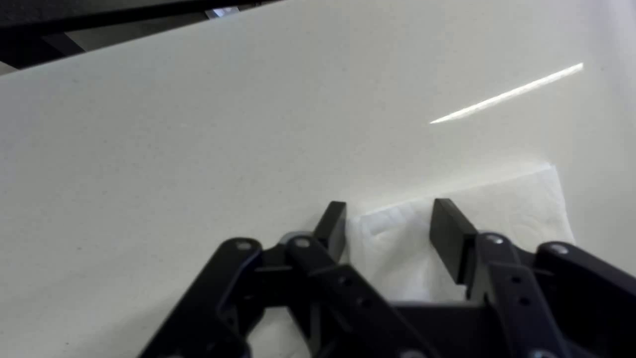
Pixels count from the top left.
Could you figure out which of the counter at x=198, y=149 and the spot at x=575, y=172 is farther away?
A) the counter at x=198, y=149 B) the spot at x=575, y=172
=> B) the spot at x=575, y=172
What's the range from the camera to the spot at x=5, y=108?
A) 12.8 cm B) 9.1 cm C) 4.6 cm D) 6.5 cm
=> A) 12.8 cm
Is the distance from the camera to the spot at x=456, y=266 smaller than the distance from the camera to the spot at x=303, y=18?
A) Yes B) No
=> A) Yes
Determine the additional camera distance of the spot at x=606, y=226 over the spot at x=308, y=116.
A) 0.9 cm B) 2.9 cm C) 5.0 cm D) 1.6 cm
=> C) 5.0 cm
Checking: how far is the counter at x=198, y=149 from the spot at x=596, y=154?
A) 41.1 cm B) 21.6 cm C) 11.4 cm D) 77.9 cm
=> B) 21.6 cm
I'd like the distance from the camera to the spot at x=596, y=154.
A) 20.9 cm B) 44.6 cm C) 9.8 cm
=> A) 20.9 cm
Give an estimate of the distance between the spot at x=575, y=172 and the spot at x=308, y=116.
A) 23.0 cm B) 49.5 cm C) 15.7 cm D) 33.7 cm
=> C) 15.7 cm
